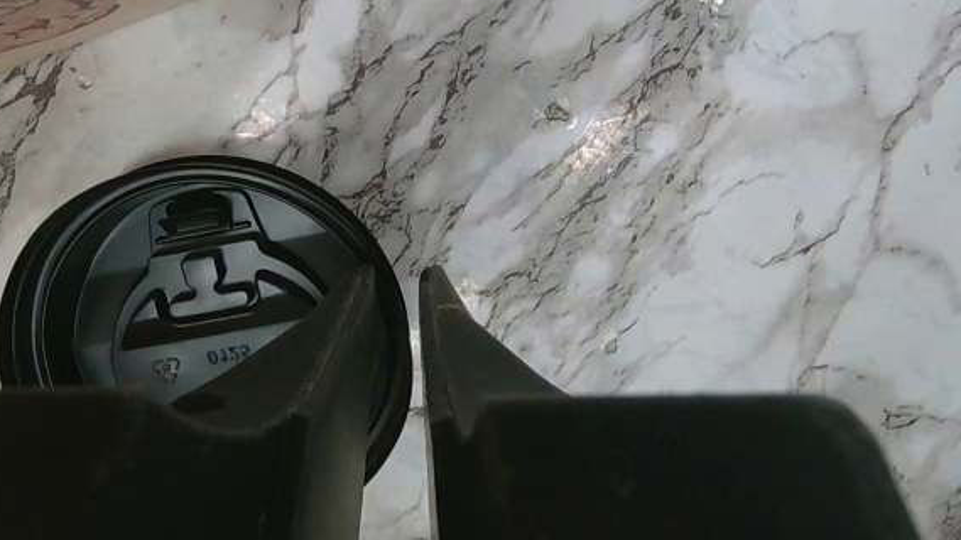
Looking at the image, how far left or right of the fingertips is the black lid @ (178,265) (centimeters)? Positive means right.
-5.3
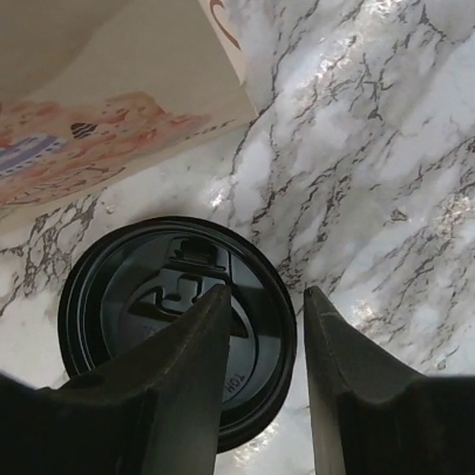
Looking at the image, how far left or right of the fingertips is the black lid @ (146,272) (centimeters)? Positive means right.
-4.9
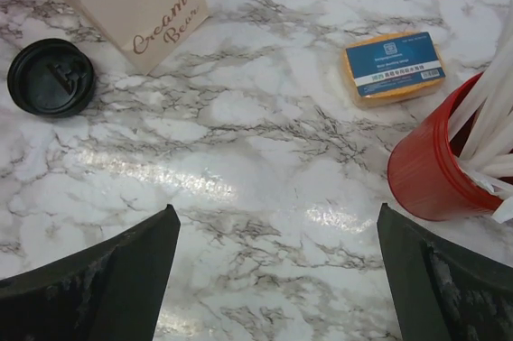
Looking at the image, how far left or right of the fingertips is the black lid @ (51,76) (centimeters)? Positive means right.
-27.4
